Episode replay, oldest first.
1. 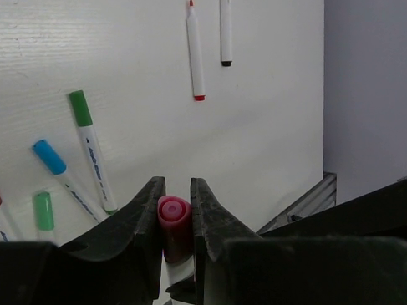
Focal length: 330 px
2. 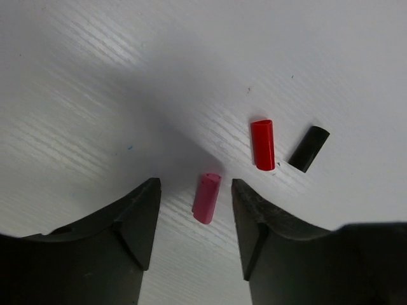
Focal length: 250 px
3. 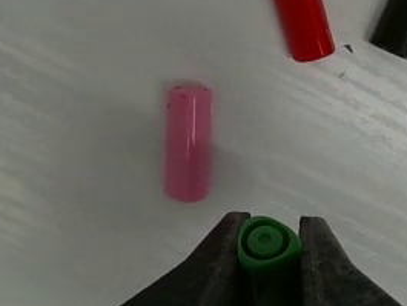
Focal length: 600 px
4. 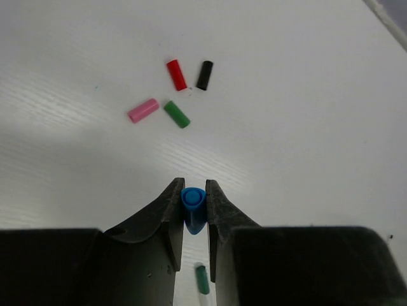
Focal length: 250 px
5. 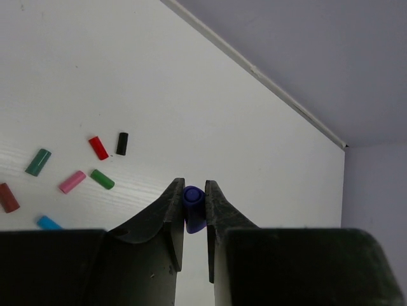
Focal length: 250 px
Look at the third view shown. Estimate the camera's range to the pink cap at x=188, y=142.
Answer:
Somewhere near 6.5 inches.
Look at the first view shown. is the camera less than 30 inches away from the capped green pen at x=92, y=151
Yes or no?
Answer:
yes
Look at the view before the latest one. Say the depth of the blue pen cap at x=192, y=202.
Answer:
Maybe 4.6 inches.
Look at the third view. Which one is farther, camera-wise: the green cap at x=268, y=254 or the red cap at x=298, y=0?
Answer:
Looks like the red cap.
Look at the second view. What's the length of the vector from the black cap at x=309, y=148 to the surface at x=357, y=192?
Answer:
My estimate is 2.5 inches.
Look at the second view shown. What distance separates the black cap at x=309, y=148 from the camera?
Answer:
The camera is 6.3 inches from the black cap at x=309, y=148.
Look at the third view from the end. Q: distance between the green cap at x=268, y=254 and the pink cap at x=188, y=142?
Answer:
That's roughly 2.3 inches.
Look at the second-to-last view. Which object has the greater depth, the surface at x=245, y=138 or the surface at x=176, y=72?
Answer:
The surface at x=245, y=138 lies farther out.
